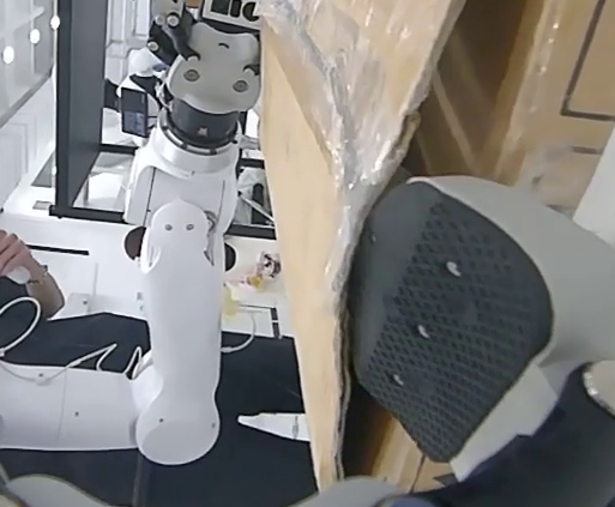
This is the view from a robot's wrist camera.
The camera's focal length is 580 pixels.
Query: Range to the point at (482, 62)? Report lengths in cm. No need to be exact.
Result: About 11 cm from the camera.
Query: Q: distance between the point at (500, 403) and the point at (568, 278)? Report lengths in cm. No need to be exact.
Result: I get 2 cm.
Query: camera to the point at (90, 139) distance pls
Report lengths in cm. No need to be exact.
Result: It's 111 cm away.
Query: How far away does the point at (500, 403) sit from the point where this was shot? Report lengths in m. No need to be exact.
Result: About 0.09 m from the camera.
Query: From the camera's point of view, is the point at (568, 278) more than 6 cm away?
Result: Yes
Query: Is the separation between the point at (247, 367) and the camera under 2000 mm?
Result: Yes
